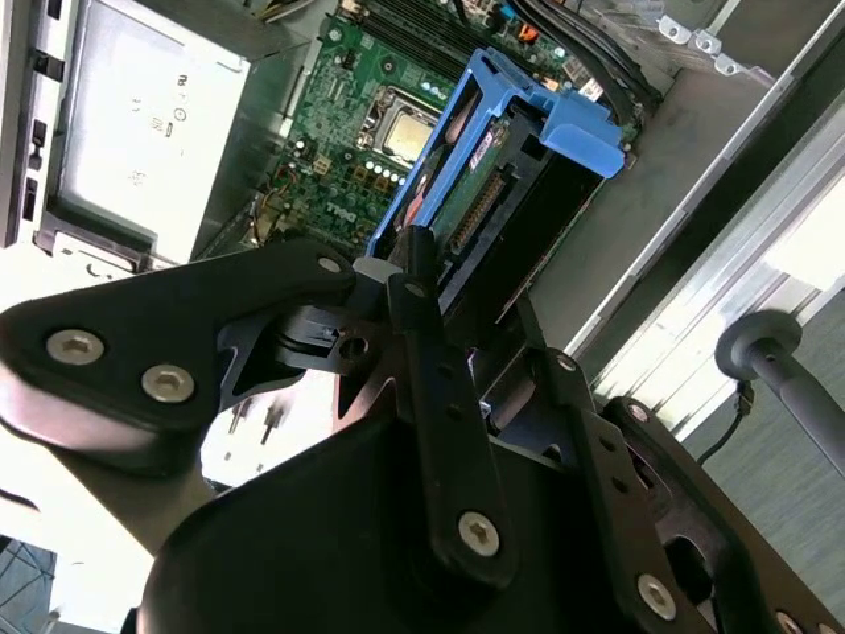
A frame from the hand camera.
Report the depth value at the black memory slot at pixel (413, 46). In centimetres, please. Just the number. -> 37.4
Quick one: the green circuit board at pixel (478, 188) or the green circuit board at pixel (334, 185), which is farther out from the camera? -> green circuit board at pixel (334, 185)
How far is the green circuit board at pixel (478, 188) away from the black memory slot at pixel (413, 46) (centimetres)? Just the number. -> 28.9
